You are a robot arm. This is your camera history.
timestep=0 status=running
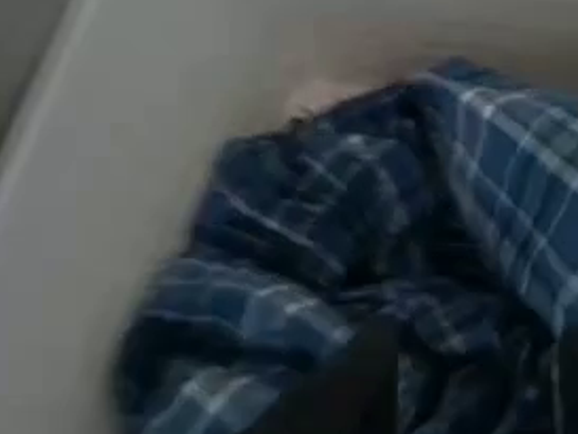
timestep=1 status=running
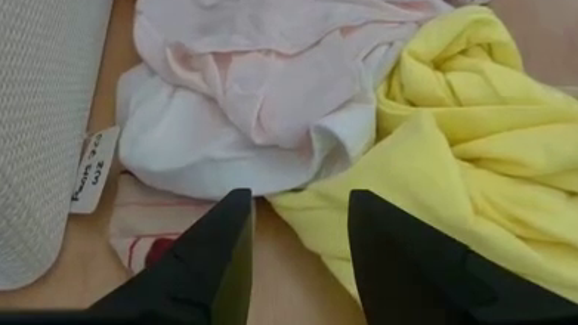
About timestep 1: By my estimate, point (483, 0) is 39 cm from the camera.
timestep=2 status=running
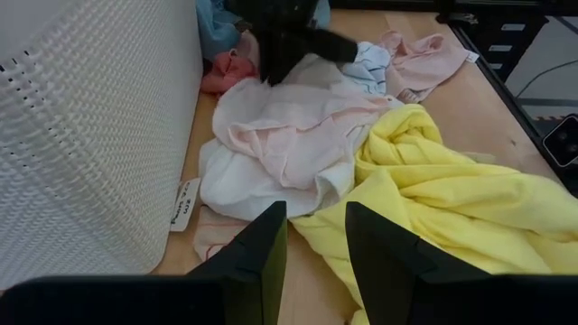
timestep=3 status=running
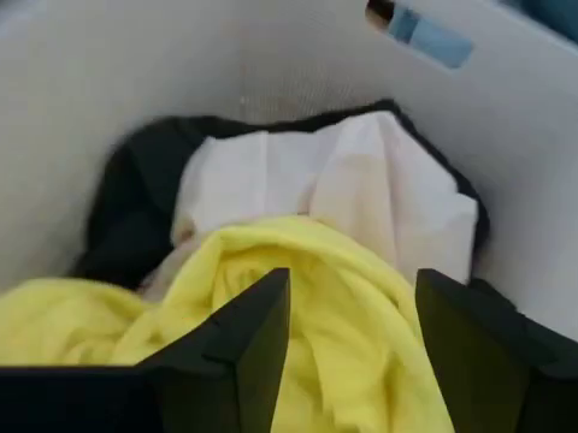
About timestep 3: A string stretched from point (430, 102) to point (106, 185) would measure 25 cm.
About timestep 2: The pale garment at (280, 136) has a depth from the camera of 29 cm.
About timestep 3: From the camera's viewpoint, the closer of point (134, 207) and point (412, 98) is point (134, 207).
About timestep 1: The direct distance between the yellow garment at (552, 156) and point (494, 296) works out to 15 cm.
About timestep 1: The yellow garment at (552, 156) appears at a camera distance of 19 cm.
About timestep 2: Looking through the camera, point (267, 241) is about 7 cm away.
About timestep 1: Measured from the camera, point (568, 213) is 19 cm away.
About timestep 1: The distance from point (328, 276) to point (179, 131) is 11 cm.
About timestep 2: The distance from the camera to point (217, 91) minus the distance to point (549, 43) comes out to -167 cm.
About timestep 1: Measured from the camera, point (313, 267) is 25 cm away.
